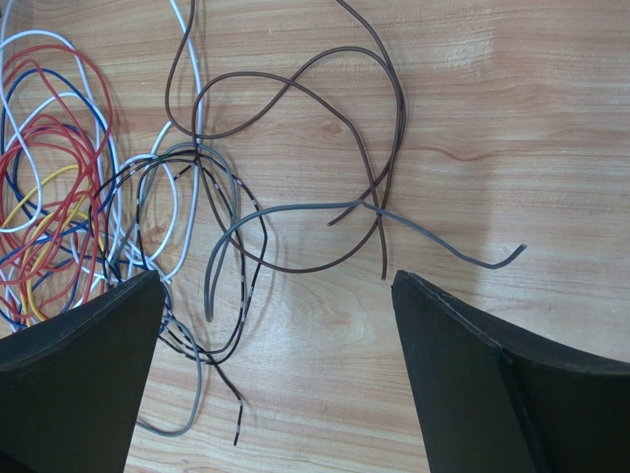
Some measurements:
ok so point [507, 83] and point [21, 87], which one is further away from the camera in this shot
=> point [21, 87]
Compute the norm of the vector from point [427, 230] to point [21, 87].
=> about 9.8 inches
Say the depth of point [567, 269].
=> about 7.2 inches
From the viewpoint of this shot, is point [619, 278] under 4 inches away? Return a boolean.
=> false
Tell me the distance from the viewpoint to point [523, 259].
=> about 7.3 inches
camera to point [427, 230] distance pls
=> about 7.6 inches
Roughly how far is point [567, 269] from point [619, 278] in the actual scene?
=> about 0.7 inches
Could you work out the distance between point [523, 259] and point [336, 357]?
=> about 3.7 inches
